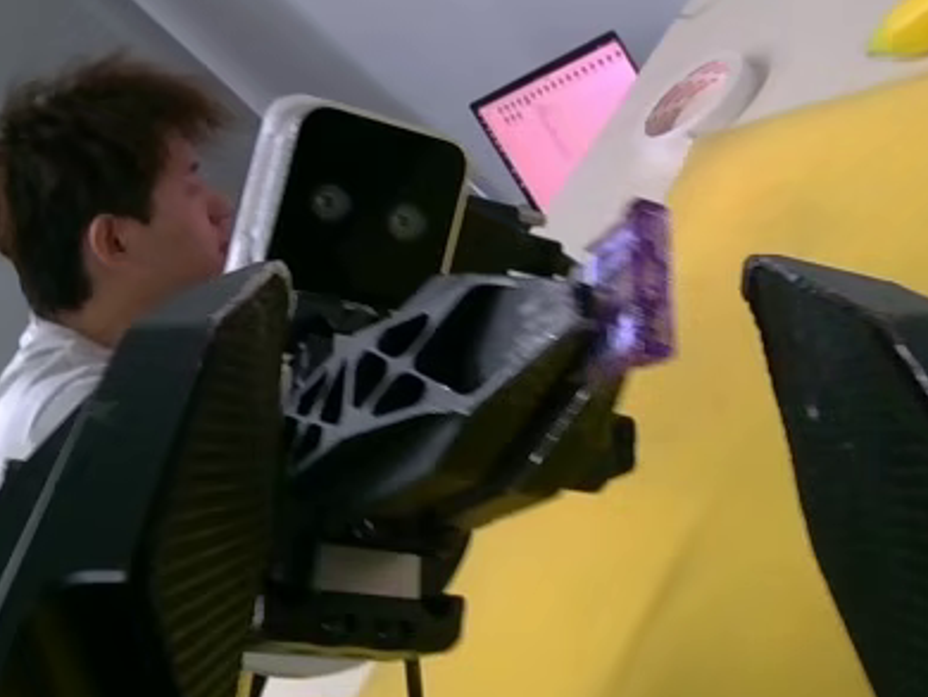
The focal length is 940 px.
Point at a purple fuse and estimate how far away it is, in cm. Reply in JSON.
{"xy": [629, 272], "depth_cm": 9.6}
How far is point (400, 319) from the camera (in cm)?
12.9
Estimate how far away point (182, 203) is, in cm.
92.2
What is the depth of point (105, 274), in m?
0.900
